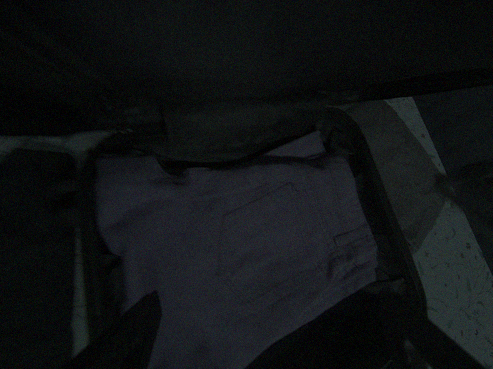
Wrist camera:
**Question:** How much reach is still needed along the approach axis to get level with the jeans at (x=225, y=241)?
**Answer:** approximately 0.16 m

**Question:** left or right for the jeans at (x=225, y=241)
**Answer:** left

